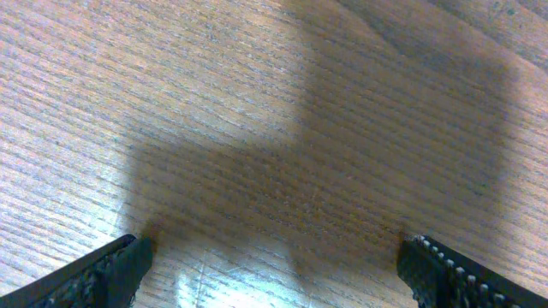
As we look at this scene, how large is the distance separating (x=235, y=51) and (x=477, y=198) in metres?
0.101

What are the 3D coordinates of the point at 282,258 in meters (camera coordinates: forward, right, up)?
(0.099, 0.002, -0.037)

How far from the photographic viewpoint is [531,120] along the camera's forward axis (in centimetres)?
9.9

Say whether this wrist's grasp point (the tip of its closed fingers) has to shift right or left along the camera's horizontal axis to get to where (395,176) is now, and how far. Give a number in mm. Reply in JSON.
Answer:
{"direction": "right", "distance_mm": 43}

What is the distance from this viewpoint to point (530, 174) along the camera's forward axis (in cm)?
10.0

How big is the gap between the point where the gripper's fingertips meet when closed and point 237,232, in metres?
0.014

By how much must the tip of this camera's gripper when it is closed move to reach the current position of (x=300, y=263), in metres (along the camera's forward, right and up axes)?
(0.004, 0.009, -0.005)

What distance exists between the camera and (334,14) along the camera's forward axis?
0.314 ft

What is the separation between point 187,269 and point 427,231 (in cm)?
8.7

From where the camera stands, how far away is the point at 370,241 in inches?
3.92

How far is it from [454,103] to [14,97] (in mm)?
153

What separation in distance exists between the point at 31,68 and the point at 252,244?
96 millimetres

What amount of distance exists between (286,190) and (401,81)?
5.6 cm

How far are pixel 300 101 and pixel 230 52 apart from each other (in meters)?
0.029

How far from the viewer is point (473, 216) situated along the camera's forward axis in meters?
0.100

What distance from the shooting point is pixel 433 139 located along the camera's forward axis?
0.099 metres

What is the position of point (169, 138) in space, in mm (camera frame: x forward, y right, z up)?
(96, -37, 6)

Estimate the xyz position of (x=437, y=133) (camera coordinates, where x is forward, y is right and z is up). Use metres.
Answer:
(0.098, 0.057, 0.007)

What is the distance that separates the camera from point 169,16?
9.4 centimetres

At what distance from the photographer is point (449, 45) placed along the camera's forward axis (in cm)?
9.7

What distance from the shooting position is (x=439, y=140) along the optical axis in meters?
0.099
